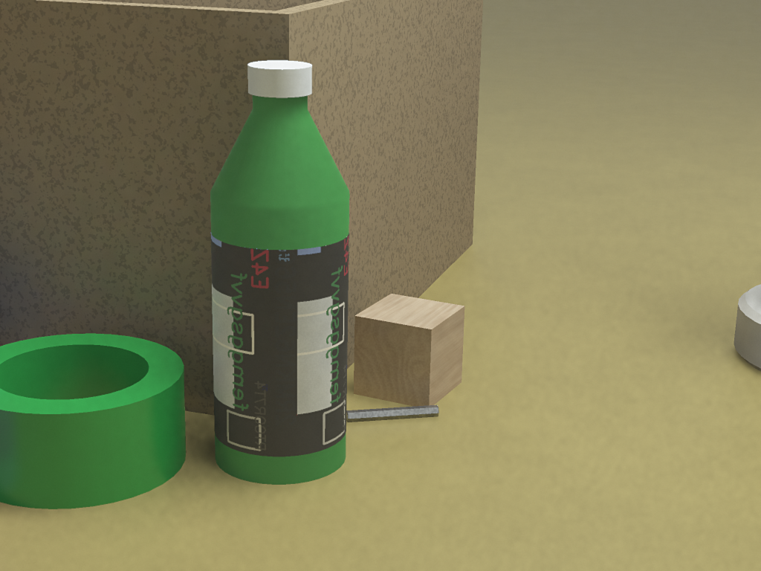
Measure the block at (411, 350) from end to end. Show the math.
True size ~ 6.5 cm
Opposite edges: (354, 348), (462, 352)
Size in pixels = sqrt((462 - 354)**2 + (352 - 348)**2) = 108 px
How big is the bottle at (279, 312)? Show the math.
True size ~ 20.5 cm
Opposite edges: (279, 60), (279, 484)
Size in pixels = 484 - 60 = 424 px
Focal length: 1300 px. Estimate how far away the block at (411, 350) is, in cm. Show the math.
Distance from the camera = focal length * true size / size in pixels = 1300 * 6.5 / 108 = 78.2 cm
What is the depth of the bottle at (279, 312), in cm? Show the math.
Distance from the camera = focal length * true size / size in pixels = 1300 * 20.5 / 424 = 62.9 cm
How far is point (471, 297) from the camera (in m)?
0.930
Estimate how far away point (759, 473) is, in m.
0.661
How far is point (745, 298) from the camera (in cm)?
82.6
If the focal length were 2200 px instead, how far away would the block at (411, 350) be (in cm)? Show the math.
Distance from the camera = focal length * true size / size in pixels = 2200 * 6.5 / 108 = 132.4 cm
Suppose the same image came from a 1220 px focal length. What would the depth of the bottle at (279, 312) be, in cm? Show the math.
Distance from the camera = focal length * true size / size in pixels = 1220 * 20.5 / 424 = 59.0 cm
